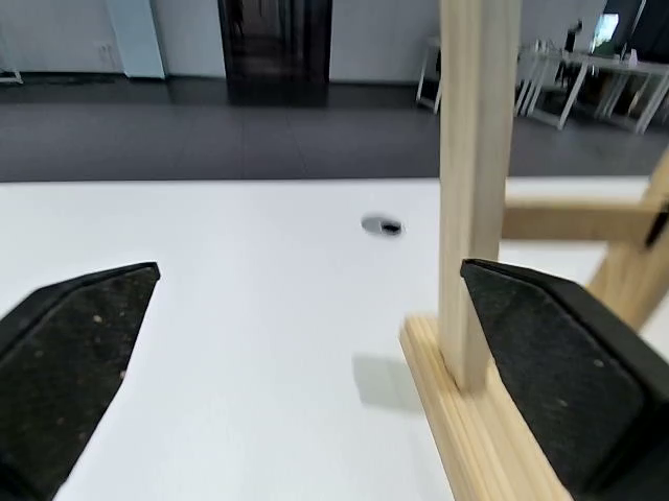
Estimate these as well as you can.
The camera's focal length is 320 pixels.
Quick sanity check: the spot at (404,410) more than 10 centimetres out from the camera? Yes
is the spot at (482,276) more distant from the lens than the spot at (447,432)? No
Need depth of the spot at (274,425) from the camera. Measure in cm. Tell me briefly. About 22.8 centimetres.
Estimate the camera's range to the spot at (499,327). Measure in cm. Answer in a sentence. The depth is 8.2 centimetres.
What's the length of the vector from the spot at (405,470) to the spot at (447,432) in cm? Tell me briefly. Approximately 3.8 centimetres.
